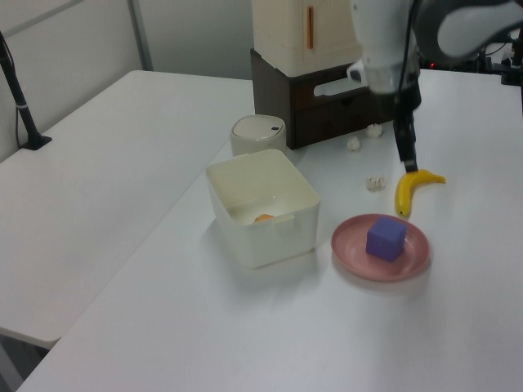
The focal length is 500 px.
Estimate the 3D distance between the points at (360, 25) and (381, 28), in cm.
3.2
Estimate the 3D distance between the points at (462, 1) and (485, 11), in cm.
3.2
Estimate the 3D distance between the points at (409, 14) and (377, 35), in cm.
5.9
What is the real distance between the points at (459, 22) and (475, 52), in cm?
6.0
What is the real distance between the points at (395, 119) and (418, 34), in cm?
18.9
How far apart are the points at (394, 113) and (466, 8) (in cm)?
22.7
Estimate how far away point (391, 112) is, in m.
0.86
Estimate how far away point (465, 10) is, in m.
0.66
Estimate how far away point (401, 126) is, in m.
0.87
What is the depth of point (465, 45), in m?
0.68
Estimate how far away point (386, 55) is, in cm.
78.9
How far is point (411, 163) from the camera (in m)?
0.90
